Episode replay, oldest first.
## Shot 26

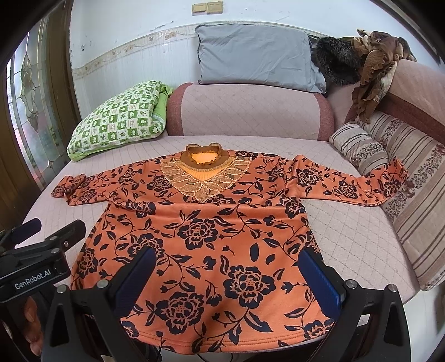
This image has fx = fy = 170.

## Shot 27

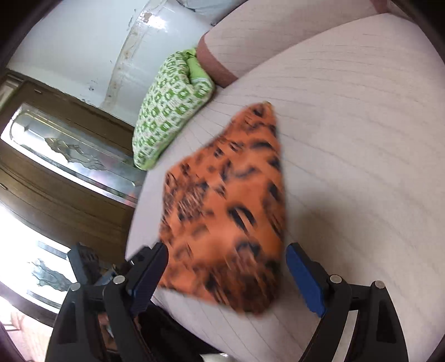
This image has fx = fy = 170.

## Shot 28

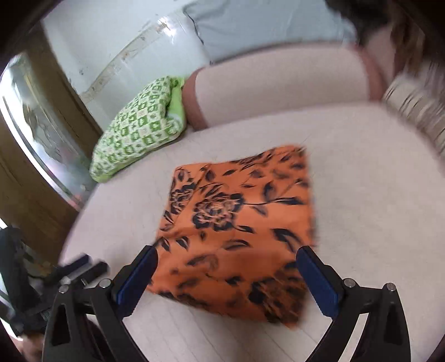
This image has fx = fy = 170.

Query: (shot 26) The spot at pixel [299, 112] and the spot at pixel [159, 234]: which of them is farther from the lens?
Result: spot at pixel [299, 112]
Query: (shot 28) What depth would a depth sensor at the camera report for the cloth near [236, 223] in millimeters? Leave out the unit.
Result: 255
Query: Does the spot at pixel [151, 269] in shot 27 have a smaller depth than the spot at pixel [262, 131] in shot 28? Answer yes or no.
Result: yes
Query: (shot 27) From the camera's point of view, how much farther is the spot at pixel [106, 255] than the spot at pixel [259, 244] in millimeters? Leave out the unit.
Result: 735
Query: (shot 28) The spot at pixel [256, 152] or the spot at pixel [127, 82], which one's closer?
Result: spot at pixel [256, 152]
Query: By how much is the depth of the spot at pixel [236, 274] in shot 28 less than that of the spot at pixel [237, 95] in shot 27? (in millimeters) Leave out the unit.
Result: 224
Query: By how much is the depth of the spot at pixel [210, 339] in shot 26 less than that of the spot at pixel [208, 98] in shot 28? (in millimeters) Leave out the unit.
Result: 371
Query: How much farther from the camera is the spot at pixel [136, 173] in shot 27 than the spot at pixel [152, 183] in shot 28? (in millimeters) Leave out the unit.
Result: 638
